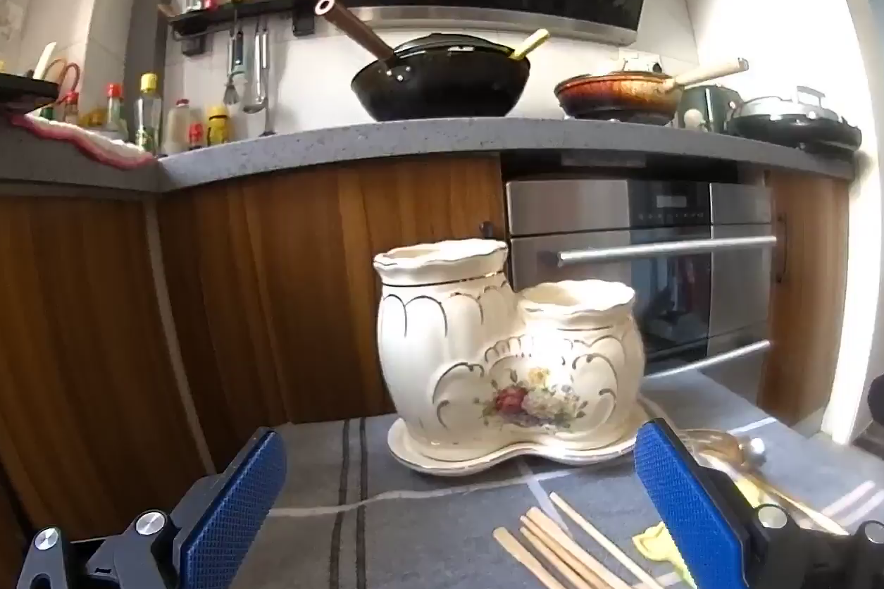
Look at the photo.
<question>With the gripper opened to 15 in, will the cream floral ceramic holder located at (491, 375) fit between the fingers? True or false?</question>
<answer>true</answer>
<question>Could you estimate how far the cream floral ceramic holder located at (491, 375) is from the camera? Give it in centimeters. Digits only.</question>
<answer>25.0</answer>
